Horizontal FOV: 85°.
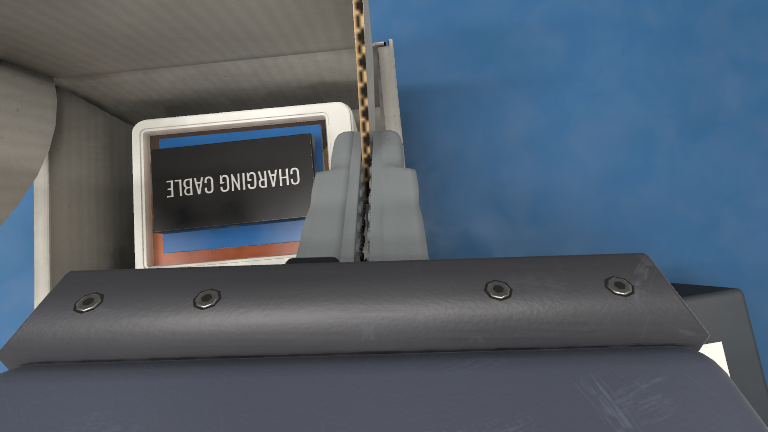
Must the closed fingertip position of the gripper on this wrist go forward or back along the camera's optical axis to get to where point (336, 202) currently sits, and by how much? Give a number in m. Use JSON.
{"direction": "back", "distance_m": 0.045}

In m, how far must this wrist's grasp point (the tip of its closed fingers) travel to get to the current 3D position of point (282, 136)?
0.11

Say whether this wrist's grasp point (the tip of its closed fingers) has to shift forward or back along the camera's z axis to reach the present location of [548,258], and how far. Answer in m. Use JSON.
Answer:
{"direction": "back", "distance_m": 0.084}

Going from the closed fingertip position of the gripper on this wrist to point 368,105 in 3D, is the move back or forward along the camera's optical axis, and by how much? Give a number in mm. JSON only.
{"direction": "back", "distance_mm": 29}

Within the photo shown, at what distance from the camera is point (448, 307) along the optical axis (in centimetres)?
6.9

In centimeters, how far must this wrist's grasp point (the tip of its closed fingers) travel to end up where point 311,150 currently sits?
10.2

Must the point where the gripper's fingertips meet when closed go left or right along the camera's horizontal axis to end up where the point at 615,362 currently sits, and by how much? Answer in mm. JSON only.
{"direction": "right", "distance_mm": 39}

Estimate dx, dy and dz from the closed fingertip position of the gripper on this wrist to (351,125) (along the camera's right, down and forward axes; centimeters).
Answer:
(-1.6, -3.5, 11.2)

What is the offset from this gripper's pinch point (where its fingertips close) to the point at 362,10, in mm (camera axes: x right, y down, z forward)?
(-1, -36, -41)

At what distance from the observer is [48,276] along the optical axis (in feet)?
0.76

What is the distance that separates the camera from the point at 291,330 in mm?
67

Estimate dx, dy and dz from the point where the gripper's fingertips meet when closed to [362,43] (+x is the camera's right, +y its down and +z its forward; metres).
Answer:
(-0.001, -0.027, -0.038)

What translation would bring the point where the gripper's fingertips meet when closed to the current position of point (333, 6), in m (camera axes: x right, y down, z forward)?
(-0.017, -0.069, 0.023)

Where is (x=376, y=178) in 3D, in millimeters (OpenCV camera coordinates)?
(-2, -12, 128)

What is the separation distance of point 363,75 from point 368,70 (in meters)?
0.02

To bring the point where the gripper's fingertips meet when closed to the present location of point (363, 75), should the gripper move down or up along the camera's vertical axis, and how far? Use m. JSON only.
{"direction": "up", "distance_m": 0.019}

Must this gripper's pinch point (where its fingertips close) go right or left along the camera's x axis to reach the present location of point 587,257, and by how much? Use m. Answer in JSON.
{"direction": "right", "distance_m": 0.044}

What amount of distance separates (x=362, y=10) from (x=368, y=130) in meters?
0.04

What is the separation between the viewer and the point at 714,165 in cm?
32.9
